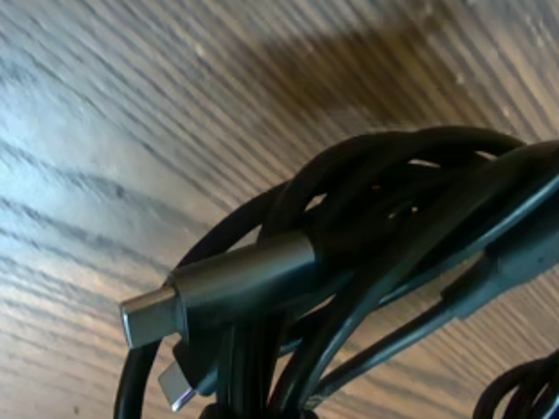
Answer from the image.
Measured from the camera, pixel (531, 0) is 13.5 cm away.
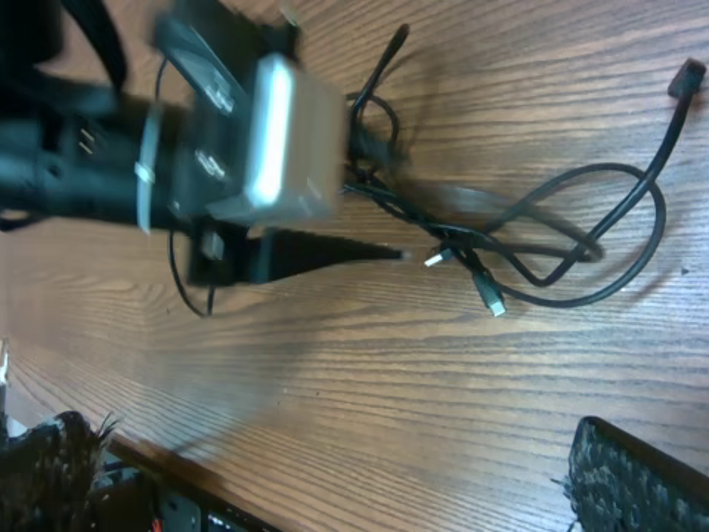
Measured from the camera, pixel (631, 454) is 7.7 cm away.
